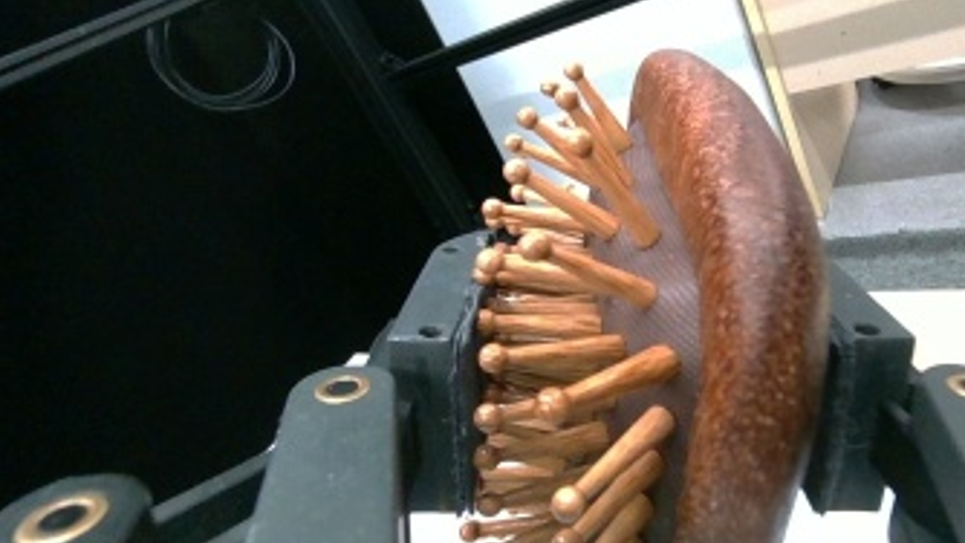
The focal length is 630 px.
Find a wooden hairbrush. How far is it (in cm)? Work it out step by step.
Location: (654, 316)
Endpoints: (481, 315), (825, 331)
Size in the image = sqrt((825 - 481)^2 + (331 - 315)^2) = 344 px
Real size ≈ 4.7 cm
Distance from the camera = focal length * real size / size in the image = 630 * 4.7 / 344 = 8.6 cm
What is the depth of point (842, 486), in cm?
8.4
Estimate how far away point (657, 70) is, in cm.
10.6
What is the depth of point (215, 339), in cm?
124.6
